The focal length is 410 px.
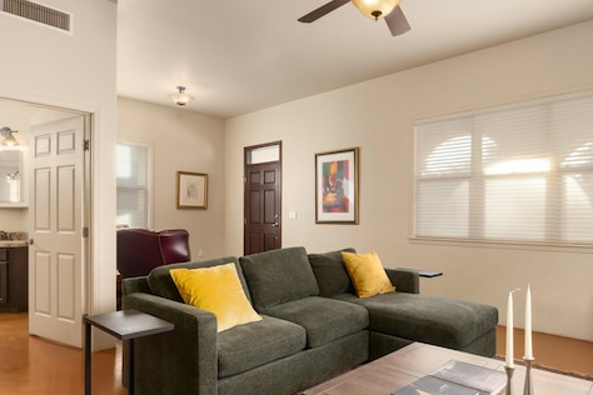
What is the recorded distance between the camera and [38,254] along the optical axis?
4.11m

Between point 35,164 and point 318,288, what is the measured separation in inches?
121

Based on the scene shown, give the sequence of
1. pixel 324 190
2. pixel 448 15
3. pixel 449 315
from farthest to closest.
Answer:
1. pixel 324 190
2. pixel 448 15
3. pixel 449 315

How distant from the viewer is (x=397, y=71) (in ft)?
16.5

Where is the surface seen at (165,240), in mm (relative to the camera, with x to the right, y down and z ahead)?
(-1381, 464, 4434)

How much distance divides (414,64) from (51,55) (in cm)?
363

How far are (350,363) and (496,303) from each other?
2.05 metres

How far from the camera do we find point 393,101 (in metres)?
5.08

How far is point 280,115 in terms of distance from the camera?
6.60 metres

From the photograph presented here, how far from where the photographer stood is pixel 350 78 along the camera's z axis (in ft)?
17.4

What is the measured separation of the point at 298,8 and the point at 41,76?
2.12 metres

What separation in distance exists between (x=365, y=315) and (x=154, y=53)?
3639 millimetres

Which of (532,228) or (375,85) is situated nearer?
(532,228)

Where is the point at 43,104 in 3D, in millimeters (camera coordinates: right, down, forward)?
(-1958, -721, 3338)

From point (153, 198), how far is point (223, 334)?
458cm

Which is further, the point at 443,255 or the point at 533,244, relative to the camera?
the point at 443,255

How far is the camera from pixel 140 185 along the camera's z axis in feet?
21.4

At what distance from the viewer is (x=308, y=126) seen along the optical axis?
616cm

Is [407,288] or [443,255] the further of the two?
[443,255]

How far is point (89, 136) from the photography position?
3653mm

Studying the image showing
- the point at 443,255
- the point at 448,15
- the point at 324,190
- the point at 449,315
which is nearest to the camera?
the point at 449,315

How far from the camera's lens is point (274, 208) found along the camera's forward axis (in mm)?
6680

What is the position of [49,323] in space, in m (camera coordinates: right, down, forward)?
(-2.28, 1.17, 3.92)
